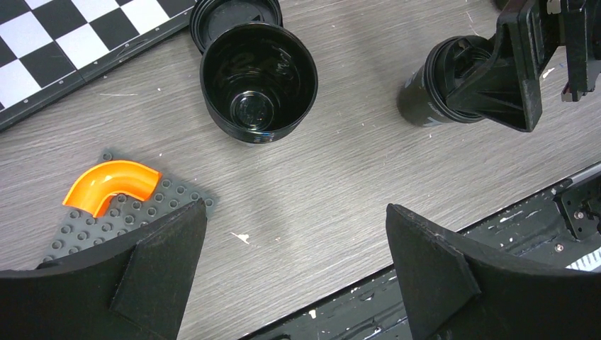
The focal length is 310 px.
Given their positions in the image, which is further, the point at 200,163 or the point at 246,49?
the point at 200,163

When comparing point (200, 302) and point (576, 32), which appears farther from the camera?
point (200, 302)

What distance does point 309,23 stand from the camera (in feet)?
1.251

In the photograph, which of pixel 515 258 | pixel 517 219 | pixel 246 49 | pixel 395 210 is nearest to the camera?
pixel 515 258

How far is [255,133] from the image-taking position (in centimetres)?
22.5

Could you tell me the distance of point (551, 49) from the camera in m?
0.205

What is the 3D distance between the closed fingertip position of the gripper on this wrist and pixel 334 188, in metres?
0.223

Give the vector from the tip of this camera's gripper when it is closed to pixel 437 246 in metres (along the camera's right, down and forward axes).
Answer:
(0.045, 0.005, -0.056)

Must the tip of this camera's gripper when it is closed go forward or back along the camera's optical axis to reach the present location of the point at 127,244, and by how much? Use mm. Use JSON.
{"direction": "back", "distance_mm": 58}

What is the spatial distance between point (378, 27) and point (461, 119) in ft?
0.583

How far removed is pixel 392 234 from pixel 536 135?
16.84 inches

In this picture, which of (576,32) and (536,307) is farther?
(576,32)

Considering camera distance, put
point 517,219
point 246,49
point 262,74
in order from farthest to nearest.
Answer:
point 517,219, point 262,74, point 246,49

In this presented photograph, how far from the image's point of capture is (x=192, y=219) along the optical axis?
13.1cm

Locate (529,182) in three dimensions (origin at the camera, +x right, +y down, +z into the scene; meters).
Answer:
(0.323, 0.015, 0.427)

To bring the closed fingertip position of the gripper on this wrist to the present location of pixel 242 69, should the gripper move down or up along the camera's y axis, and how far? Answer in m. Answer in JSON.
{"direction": "up", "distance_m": 0.112}

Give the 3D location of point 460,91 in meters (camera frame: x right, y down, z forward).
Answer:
(0.143, -0.072, 0.272)

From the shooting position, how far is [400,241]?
0.128 metres

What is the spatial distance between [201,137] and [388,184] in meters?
0.230

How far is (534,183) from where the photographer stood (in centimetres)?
42.8

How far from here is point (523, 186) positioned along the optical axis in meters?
0.424

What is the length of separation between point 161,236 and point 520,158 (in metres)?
0.485

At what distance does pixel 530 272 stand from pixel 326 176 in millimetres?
306

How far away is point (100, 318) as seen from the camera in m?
0.071

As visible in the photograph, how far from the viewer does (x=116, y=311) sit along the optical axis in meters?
0.077

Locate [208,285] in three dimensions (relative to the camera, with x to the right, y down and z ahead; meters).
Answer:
(-0.099, 0.123, 0.330)

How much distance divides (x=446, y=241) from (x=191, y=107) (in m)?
0.315
